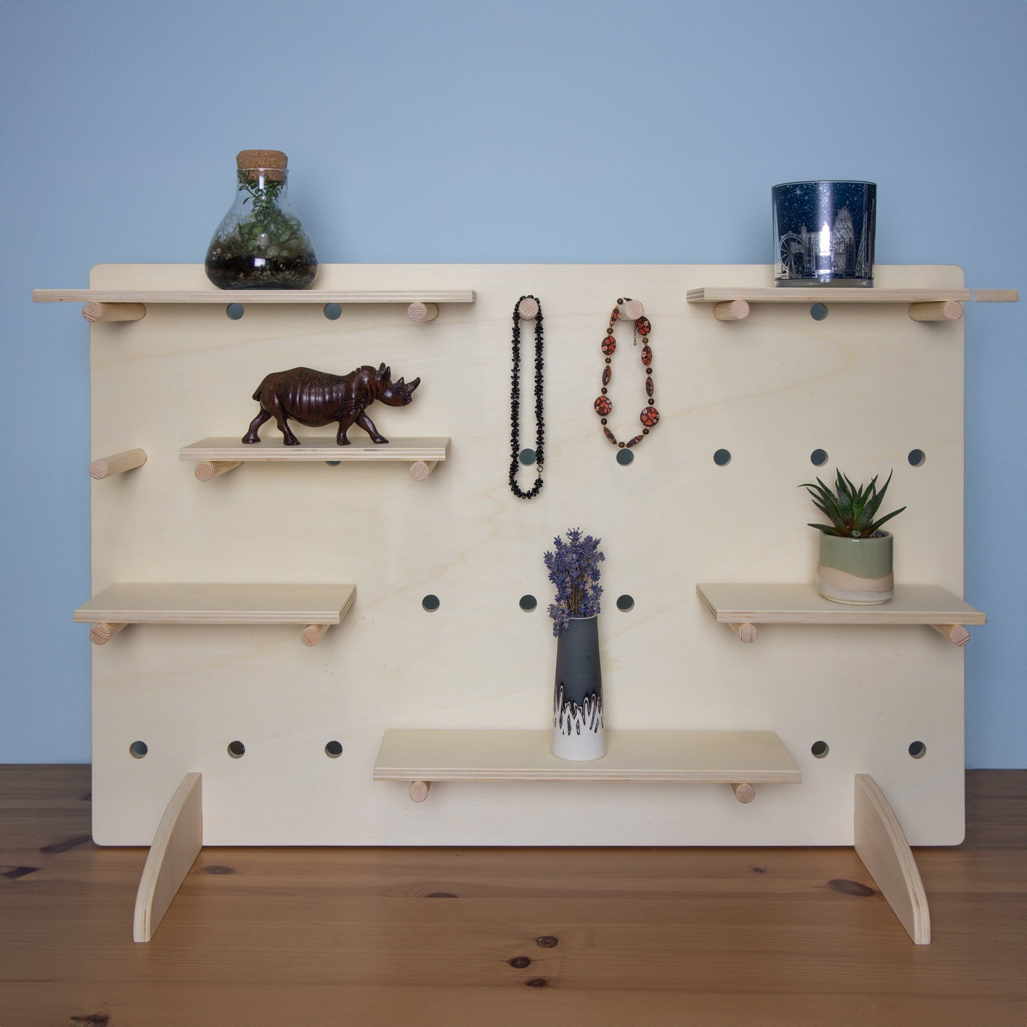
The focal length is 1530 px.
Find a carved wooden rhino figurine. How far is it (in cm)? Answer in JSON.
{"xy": [326, 400], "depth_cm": 137.4}
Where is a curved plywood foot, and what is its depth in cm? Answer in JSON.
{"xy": [891, 859], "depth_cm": 135.1}
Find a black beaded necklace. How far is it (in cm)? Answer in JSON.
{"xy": [517, 400], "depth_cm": 142.0}
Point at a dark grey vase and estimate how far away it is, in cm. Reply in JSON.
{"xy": [578, 693], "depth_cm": 138.4}
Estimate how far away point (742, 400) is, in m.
1.429
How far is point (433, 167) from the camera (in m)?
1.509
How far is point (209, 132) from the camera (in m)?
1.504
